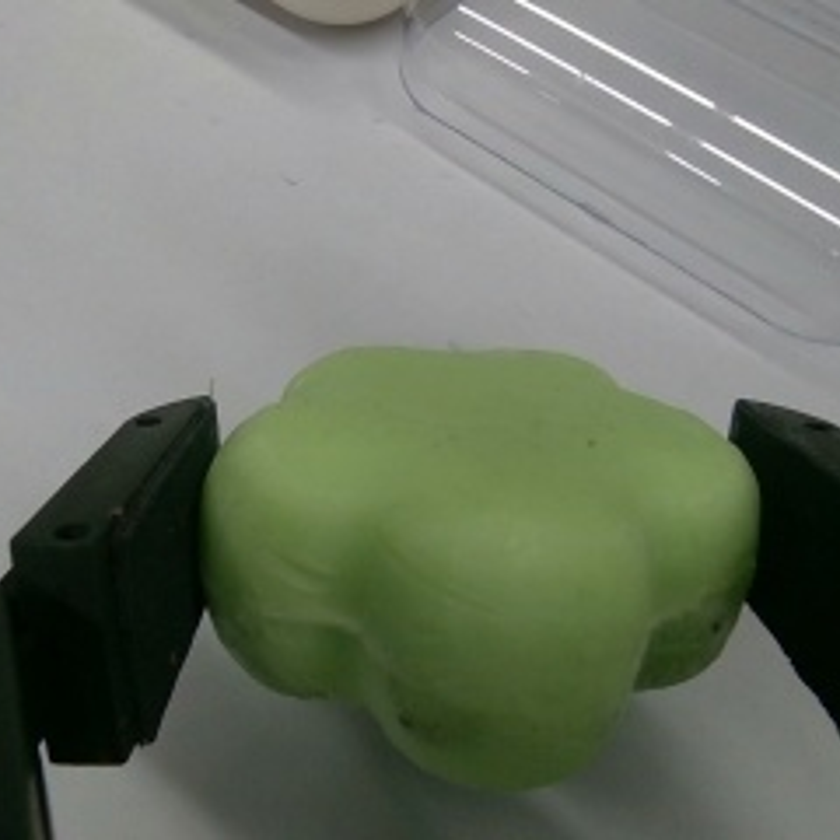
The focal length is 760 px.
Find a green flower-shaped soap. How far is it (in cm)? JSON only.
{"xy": [481, 516], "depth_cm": 6.9}
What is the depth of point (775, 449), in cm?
8.6
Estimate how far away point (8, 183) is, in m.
0.166
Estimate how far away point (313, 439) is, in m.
0.078
